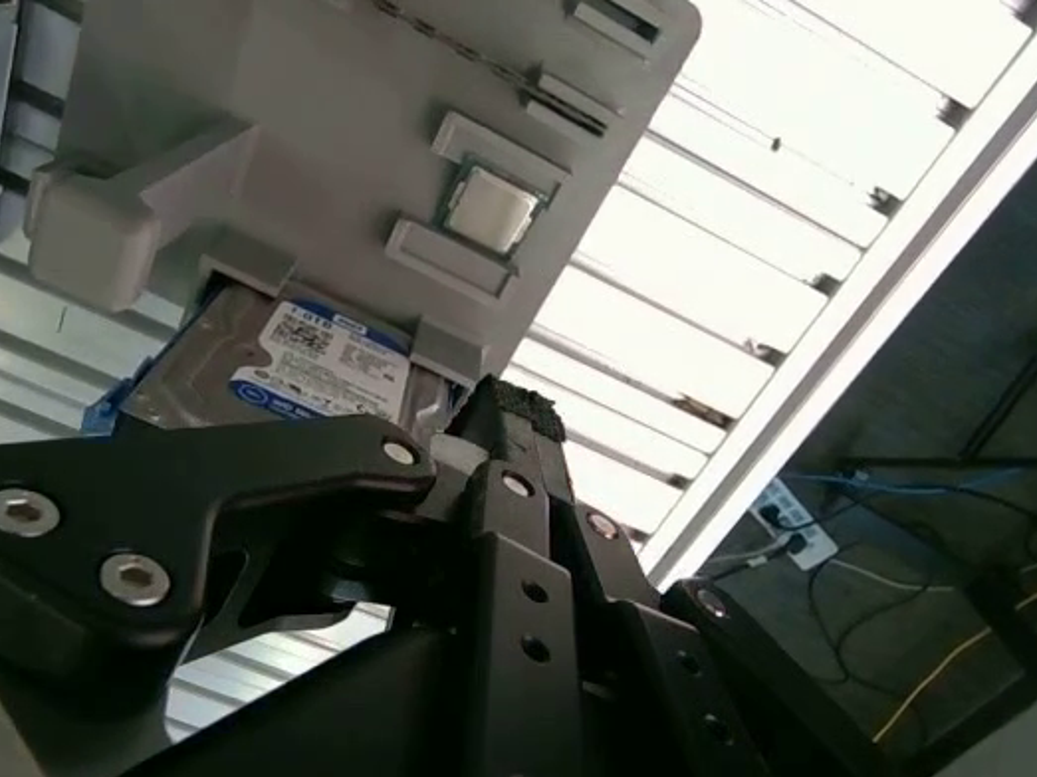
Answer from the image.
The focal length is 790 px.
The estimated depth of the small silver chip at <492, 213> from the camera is 32.9 cm.
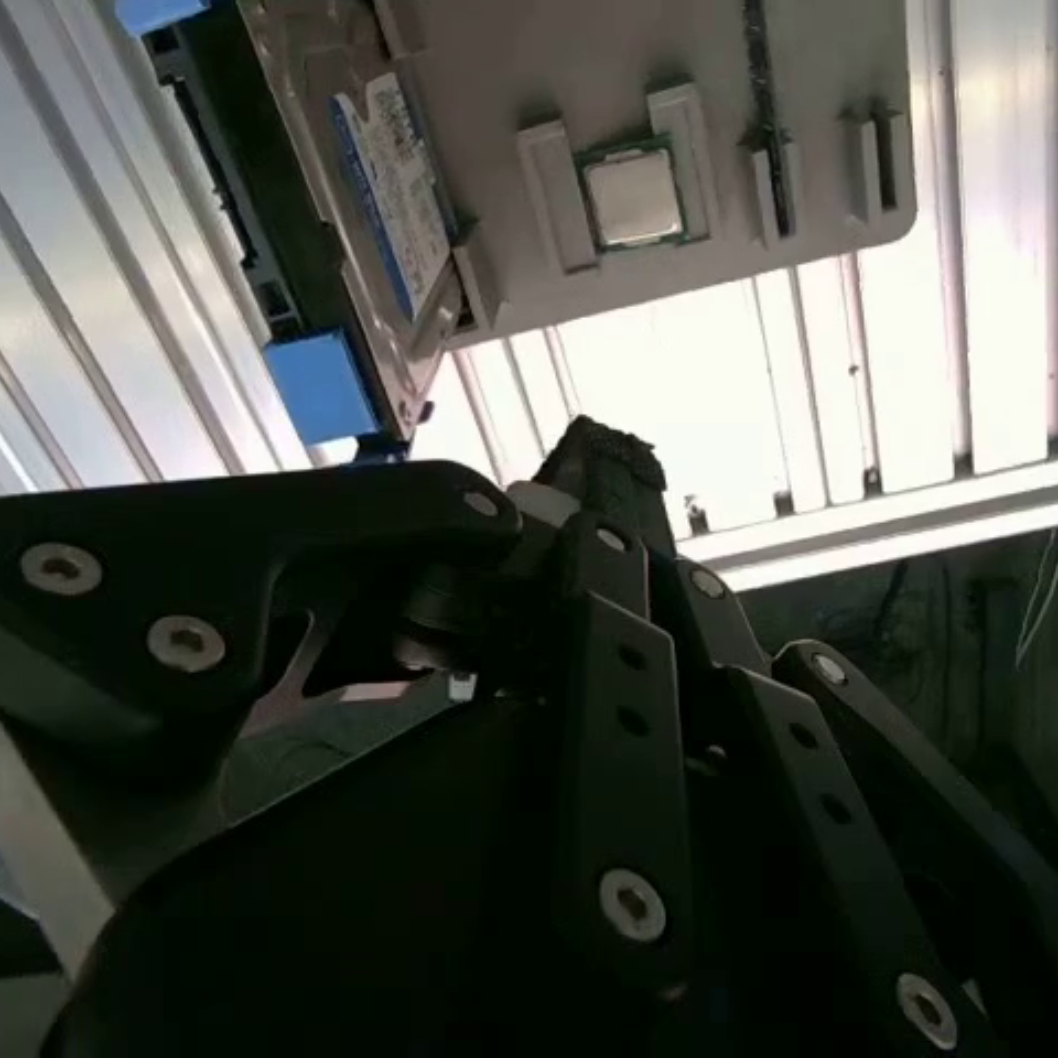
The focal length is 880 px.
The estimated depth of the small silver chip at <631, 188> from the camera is 31.6 cm.
